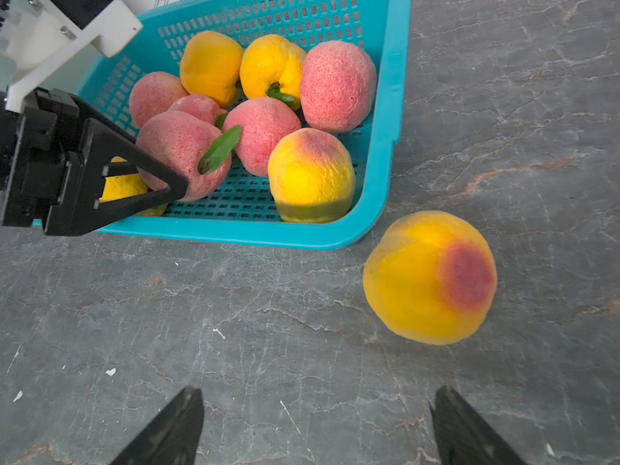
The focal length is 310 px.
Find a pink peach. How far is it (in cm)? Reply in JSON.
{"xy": [267, 119], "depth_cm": 28.3}
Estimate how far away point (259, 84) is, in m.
0.330
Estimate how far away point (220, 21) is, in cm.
35.6
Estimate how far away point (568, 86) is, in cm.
26.7
